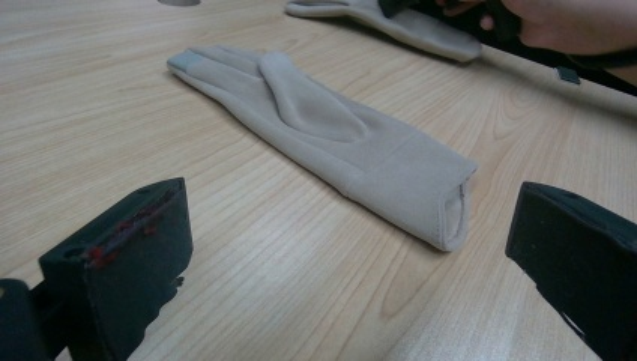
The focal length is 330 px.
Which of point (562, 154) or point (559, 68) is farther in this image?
point (559, 68)

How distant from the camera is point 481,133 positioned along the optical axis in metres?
0.256

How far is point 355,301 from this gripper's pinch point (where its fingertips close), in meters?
0.049

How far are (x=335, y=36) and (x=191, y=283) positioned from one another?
0.329 metres

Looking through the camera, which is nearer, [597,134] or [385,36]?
[597,134]

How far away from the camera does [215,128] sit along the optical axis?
212 mm

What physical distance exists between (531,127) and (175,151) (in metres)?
0.280

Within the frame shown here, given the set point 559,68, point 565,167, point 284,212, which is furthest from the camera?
point 559,68

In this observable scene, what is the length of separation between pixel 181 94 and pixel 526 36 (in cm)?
33.8

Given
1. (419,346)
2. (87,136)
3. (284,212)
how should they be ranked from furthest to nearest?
1. (87,136)
2. (284,212)
3. (419,346)

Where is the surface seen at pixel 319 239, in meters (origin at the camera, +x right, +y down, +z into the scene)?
(0.000, 0.028, 0.157)

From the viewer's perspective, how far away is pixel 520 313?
142 millimetres

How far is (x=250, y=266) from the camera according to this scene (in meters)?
0.141

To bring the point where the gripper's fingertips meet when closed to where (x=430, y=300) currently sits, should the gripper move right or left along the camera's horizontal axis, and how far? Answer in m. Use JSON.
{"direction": "right", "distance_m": 0.039}

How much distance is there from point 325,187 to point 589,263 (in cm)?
13.1

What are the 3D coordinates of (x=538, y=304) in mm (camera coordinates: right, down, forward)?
(100, 56, 147)

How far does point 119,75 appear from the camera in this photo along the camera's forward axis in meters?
0.244

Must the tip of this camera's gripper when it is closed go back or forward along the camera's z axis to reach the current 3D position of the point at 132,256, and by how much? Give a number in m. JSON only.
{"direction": "back", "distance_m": 0.050}

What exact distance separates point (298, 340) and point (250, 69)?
204 mm

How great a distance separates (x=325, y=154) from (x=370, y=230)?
0.200 feet

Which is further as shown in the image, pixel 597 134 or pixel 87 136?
pixel 597 134

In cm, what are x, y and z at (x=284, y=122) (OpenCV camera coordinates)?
(-2.3, -4.0, 22.5)

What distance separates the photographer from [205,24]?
34.8 cm

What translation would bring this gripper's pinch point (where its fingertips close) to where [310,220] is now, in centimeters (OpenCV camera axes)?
(-1.4, 1.3, 5.2)

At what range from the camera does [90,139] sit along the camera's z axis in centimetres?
18.7

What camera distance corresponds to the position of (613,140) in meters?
0.277

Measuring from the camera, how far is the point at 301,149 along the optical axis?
204 millimetres
